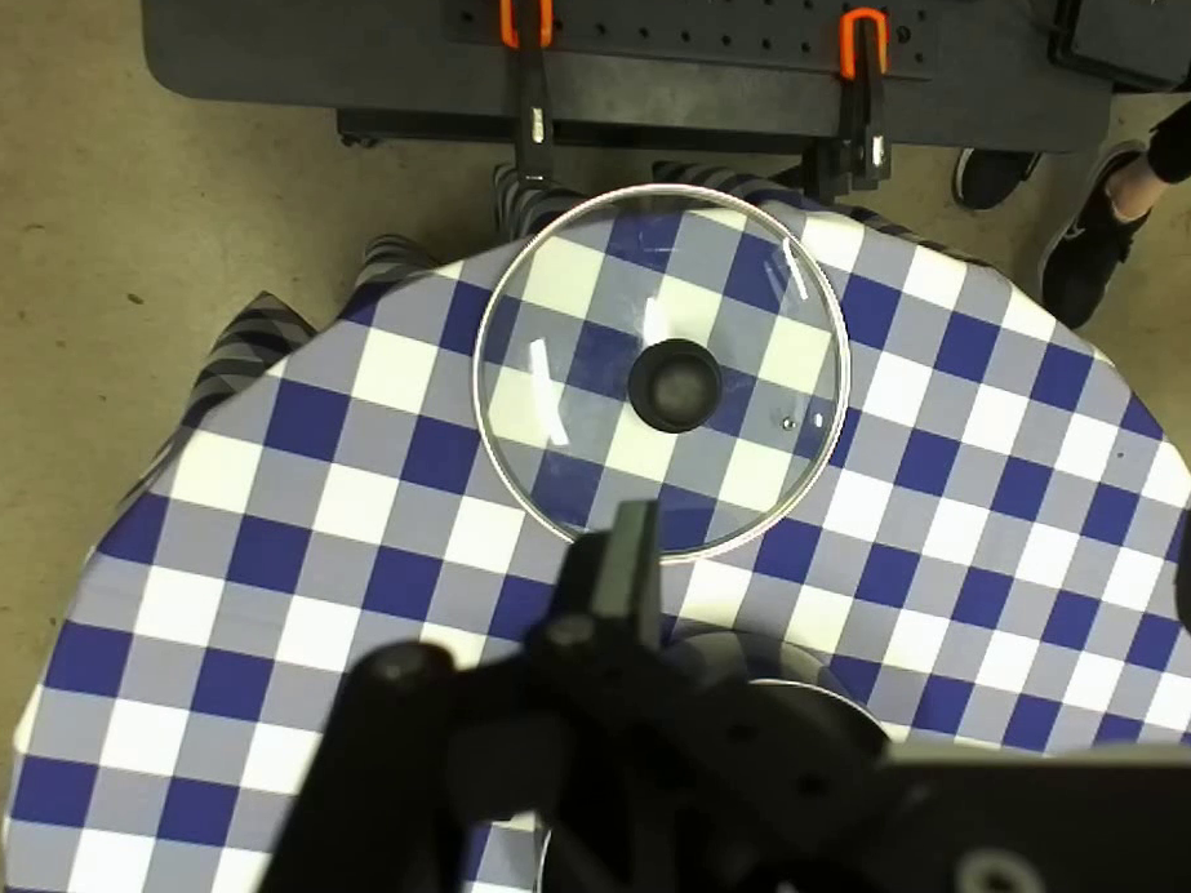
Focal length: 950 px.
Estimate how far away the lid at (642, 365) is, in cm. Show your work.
Real span: about 24.4 cm
Endpoints: (482, 327), (844, 413)
Span in pixels = sqrt((844 - 482)^2 + (413 - 327)^2) = 372 px
Distance from the camera = focal length * real span / span in pixels = 950 * 24.4 / 372 = 62.3 cm
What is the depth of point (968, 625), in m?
0.710
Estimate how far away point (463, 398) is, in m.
0.599
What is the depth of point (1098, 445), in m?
0.708
